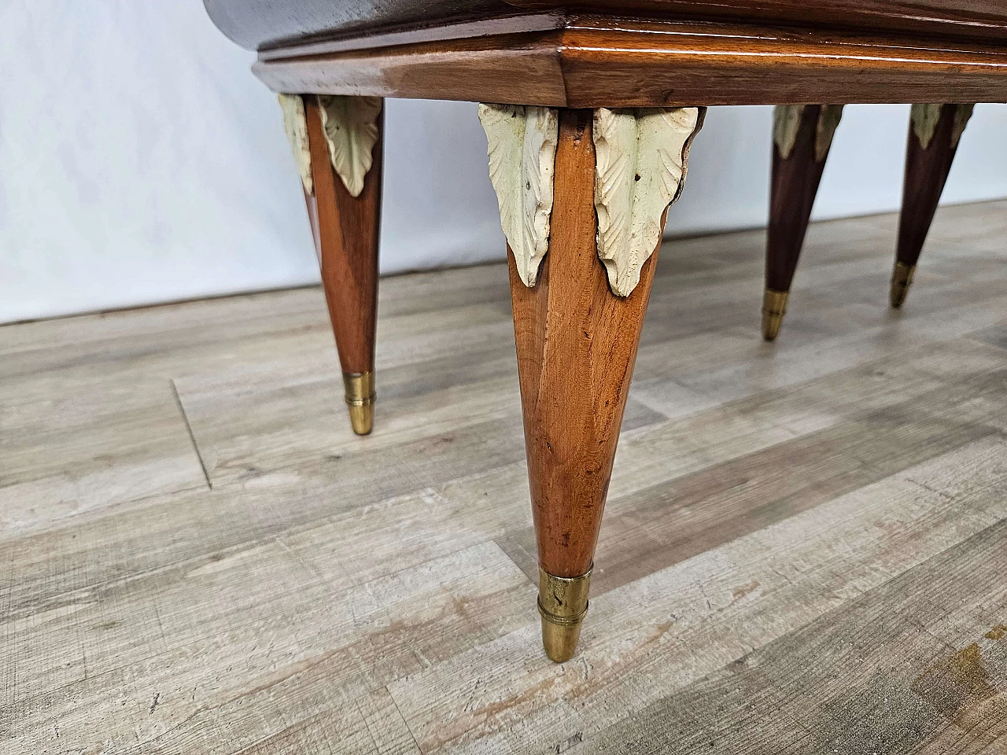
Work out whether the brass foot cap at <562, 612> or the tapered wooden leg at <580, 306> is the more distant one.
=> The brass foot cap.
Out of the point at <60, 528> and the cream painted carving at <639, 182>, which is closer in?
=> The cream painted carving at <639, 182>.
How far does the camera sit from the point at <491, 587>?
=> ~26.9 inches.
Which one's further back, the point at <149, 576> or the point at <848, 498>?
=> The point at <848, 498>.
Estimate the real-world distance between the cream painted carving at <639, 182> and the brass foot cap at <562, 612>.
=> ~10.0 inches.
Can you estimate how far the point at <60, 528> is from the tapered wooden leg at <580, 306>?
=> ~18.0 inches.
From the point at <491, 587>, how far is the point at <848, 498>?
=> ~11.8 inches.
